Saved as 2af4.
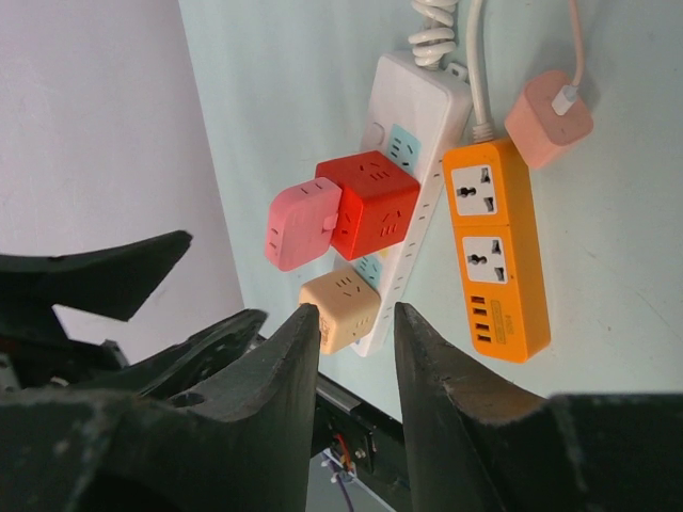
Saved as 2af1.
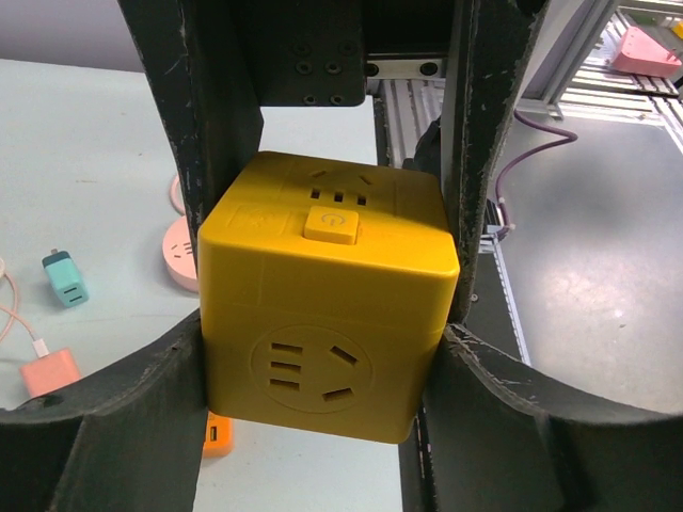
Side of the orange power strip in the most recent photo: left.
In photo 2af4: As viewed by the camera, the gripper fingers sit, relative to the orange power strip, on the left.
